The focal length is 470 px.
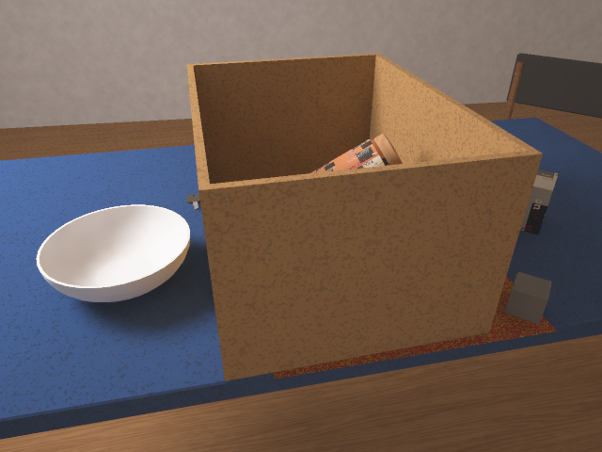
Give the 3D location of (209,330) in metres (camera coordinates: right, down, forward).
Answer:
(-0.105, 0.120, 0.537)

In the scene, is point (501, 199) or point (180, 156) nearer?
point (501, 199)

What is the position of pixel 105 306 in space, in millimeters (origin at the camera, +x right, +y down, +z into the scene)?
(-239, 98, 570)

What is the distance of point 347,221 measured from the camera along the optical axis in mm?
404

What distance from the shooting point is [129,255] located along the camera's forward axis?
0.651 metres

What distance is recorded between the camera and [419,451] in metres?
1.347

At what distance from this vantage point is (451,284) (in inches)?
18.74

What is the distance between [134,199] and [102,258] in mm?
177

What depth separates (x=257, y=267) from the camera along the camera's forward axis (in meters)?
0.408

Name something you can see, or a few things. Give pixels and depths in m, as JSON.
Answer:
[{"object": "block", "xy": [529, 298], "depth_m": 0.532}, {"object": "bowl", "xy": [115, 252], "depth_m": 0.654}]

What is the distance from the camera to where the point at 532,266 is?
2.082ft

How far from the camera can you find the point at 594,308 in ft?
1.855

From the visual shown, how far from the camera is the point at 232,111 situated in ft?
2.391

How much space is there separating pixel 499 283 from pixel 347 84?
40.8 centimetres

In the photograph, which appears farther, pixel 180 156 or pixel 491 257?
pixel 180 156

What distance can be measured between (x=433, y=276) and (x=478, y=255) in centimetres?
4.9

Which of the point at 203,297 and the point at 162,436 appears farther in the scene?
the point at 162,436

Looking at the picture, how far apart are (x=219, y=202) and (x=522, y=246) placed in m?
0.496
